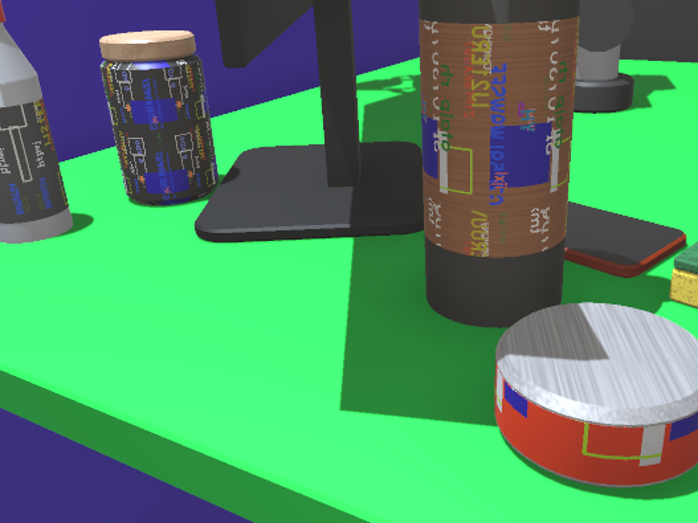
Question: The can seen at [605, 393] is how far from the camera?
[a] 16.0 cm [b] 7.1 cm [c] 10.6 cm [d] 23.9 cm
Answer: d

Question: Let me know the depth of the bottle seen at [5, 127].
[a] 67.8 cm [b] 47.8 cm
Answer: b

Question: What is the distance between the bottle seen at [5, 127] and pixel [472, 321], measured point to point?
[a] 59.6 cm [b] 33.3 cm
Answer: b

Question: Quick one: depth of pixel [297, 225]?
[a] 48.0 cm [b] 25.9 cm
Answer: a

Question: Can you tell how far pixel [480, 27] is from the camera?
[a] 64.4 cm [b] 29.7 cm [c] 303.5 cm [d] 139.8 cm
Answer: b

